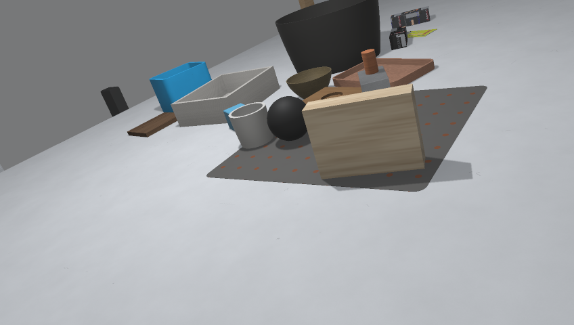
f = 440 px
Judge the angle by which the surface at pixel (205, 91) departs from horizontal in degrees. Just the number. 90
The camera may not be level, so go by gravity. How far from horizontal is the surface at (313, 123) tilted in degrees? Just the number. 90
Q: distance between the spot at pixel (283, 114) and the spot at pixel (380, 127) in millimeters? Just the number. 188
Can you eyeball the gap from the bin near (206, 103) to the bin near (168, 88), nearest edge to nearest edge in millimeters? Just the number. 38
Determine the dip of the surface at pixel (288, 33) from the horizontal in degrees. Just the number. 84
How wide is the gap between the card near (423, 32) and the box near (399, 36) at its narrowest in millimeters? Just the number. 5
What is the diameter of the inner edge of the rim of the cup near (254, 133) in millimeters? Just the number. 52
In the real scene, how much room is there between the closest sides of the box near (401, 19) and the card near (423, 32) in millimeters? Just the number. 64
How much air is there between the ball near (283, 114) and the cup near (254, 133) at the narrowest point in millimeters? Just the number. 8
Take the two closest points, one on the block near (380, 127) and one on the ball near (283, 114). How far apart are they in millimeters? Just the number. 99
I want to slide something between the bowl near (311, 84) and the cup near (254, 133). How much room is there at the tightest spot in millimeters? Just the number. 109
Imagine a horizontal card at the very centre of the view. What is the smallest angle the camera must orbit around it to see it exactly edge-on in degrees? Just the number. 24
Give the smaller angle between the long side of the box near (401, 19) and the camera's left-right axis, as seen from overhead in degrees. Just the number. 16
